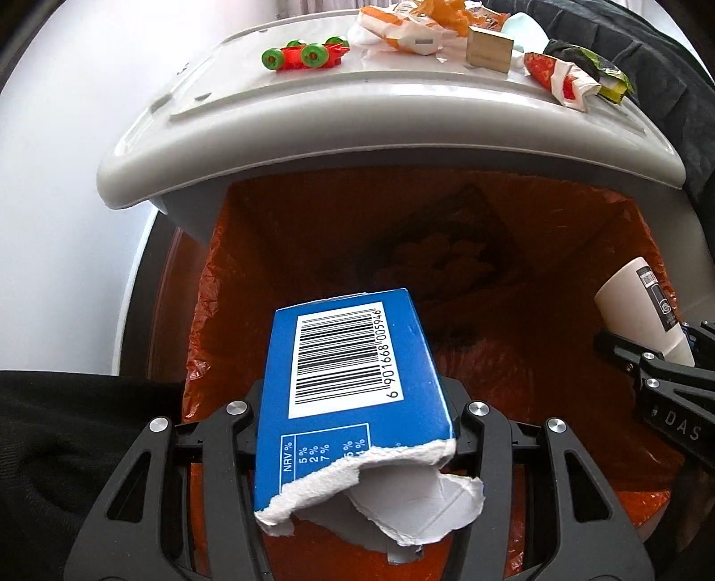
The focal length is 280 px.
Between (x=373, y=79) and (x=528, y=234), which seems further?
(x=528, y=234)

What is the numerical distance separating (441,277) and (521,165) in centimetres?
14.7

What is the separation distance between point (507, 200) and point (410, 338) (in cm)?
16.3

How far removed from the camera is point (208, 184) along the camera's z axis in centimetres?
16.3

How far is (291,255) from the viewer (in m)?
0.225

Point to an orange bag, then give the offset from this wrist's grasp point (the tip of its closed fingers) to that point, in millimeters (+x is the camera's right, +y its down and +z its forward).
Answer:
[558, 250], offset (202, -77, 95)

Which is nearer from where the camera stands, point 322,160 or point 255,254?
point 322,160

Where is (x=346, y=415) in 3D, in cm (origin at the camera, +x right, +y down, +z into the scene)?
(-0.3, 3.1, 6.4)

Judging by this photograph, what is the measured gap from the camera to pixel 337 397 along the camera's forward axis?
0.224ft

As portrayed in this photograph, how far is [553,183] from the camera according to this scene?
6.34 inches

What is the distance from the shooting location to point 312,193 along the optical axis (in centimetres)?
17.7

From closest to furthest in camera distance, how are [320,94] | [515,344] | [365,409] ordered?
[365,409]
[320,94]
[515,344]

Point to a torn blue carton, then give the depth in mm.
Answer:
[352,380], 71 mm

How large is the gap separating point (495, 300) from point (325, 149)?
0.290 m

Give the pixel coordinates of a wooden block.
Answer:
(489, 48)

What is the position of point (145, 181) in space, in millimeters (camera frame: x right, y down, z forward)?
(-137, -70, 125)

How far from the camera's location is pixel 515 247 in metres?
0.228

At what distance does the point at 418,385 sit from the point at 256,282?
0.144m

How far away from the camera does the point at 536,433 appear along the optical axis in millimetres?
65

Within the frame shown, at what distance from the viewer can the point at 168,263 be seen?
512 mm
